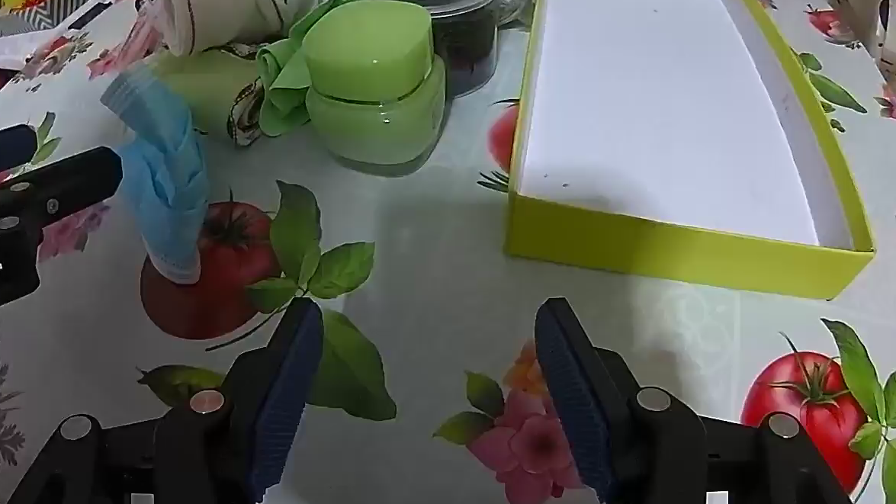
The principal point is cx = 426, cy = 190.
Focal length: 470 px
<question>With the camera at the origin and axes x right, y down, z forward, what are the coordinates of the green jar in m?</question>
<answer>(-0.018, -0.033, 0.167)</answer>
